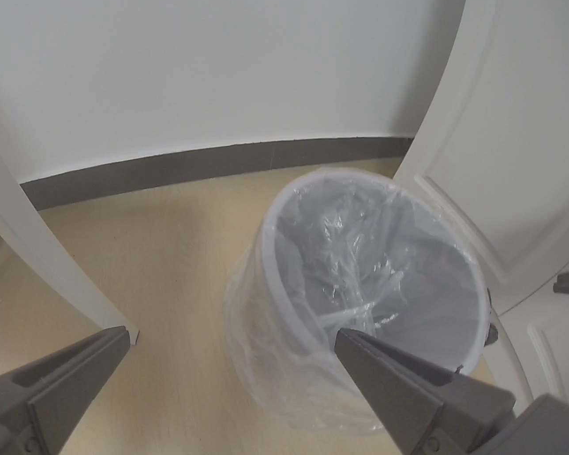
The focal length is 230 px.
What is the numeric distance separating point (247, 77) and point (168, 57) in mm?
169

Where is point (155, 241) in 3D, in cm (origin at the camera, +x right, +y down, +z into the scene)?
(-26.0, 3.0, 41.6)

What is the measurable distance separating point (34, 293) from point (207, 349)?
14.26 inches

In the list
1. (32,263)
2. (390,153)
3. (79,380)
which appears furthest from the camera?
(390,153)

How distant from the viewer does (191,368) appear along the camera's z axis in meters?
0.293

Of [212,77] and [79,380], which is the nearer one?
[79,380]

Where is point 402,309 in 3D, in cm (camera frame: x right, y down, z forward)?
(14.7, 9.8, 26.3)

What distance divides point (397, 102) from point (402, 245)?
623 mm

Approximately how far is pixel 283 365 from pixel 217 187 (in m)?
0.486

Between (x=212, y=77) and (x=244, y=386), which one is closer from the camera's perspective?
(x=244, y=386)

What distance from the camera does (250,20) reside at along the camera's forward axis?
0.337 m

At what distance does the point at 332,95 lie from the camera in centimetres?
55.1

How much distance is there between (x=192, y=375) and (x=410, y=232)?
35.4cm

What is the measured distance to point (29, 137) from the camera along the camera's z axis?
258 millimetres

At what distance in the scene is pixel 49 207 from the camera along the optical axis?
0.379 m

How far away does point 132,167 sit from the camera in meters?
0.440

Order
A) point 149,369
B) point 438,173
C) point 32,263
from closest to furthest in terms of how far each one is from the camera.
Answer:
1. point 32,263
2. point 149,369
3. point 438,173

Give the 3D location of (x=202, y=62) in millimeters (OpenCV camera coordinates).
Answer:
(-143, -322, 358)

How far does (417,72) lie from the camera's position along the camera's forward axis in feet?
1.981

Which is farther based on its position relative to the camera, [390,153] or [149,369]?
[390,153]

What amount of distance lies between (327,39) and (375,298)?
526mm

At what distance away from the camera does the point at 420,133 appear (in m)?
0.474

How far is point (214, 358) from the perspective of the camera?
1.026ft
